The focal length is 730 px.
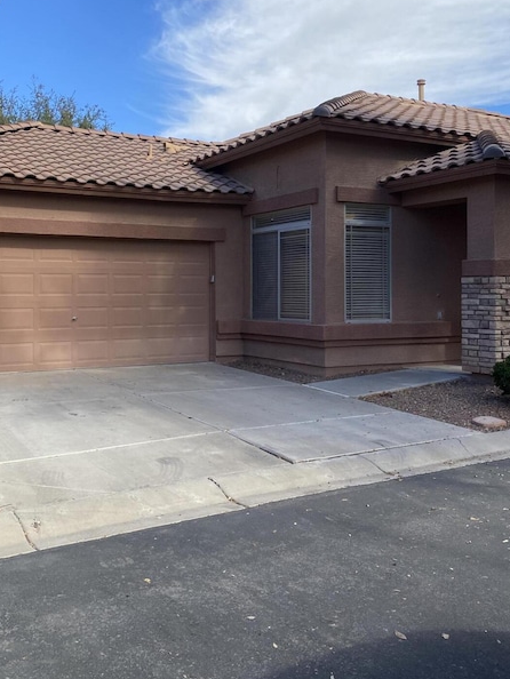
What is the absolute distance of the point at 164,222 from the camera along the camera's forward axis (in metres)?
14.2

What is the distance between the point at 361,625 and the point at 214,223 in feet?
37.3

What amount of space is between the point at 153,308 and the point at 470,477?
8.37 metres

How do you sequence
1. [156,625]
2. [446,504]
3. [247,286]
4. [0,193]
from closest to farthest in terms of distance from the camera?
[156,625] < [446,504] < [0,193] < [247,286]

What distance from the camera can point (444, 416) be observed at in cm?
967

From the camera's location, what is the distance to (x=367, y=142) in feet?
43.1

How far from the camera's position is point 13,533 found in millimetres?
5396

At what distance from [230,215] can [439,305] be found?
4541mm

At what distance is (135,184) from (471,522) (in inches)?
376

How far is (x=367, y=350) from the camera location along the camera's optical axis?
1322 centimetres

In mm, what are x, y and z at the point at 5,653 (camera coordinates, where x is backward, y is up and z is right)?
(-3751, -1585, -1269)

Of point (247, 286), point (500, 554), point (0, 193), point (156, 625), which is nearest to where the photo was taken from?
point (156, 625)

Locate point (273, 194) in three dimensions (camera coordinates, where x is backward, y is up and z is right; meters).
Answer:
(-14.17, 2.84, 0.37)

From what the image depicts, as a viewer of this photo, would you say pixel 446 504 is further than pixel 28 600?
Yes

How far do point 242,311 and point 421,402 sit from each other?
5514 millimetres

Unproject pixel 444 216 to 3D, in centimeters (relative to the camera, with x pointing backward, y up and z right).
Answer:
(-1402, 236, 361)

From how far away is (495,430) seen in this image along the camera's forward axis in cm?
899

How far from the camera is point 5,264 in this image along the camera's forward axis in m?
12.8

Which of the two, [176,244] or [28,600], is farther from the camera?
[176,244]

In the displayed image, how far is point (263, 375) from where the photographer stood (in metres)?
13.4

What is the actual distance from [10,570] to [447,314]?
1092 centimetres

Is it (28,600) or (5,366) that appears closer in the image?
(28,600)

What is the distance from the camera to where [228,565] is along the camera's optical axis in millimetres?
4954
